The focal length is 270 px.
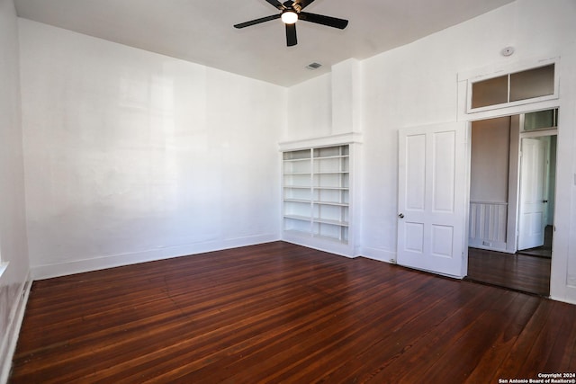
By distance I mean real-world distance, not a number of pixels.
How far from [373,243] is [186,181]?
367 cm

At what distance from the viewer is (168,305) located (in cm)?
312

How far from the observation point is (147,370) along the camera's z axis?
6.63 feet

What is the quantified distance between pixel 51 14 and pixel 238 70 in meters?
2.90

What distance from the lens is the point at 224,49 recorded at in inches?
184

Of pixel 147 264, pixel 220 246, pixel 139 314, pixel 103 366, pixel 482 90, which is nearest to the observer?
pixel 103 366

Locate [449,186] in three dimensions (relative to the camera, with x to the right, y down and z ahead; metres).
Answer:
(2.35, -0.08, 4.00)

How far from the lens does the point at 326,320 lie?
8.97ft

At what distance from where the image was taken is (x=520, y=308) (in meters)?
2.98

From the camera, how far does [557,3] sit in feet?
10.3

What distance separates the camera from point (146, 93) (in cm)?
472

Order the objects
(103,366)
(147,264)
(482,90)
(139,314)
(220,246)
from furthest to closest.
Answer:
(220,246), (147,264), (482,90), (139,314), (103,366)

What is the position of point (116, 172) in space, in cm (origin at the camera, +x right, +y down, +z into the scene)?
(-278, -32, 446)

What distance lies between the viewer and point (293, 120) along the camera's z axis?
21.7ft

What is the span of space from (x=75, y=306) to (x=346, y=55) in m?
5.42

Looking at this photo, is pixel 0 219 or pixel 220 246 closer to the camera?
pixel 0 219

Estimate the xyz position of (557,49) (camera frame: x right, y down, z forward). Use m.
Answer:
(3.09, -1.63, 3.15)

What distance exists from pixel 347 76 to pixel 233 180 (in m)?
3.05

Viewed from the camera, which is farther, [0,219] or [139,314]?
[139,314]

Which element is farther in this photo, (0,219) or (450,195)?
(450,195)

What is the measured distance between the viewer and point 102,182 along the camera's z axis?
4.33 metres

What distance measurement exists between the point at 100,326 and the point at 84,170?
8.49 feet

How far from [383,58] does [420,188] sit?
2.39 meters
